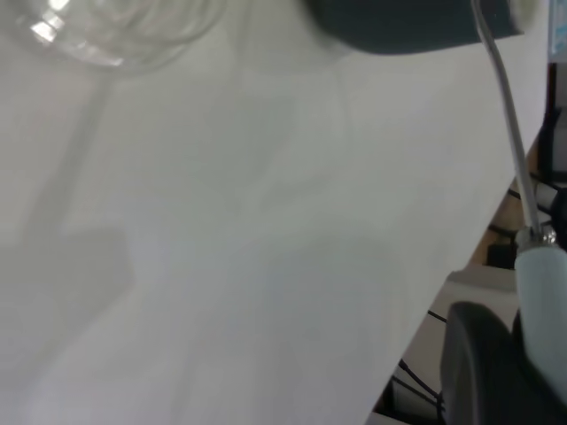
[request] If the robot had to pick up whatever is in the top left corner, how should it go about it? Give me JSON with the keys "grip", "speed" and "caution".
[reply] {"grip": "gentle and even", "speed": "slow", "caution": "it is see-through and may be breakable, so avoid squeezing or knocking it"}
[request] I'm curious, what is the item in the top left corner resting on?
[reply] It is resting on the white tabletop.
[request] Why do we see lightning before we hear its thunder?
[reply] Light travels through air far faster than sound does, so the flash reaches us first.
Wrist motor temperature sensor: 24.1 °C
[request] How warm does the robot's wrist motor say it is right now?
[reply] The wrist motor temperature reads 24.1 °C.
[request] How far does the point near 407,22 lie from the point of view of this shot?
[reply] 23.5 cm
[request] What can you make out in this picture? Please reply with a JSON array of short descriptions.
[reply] ["white tabletop", "clear, shiny rounded object", "dark rounded object", "tool with a thin metal shaft and a pale handle", "black gripper part", "dark cables in the background"]
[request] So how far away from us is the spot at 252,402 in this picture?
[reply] 26.0 cm
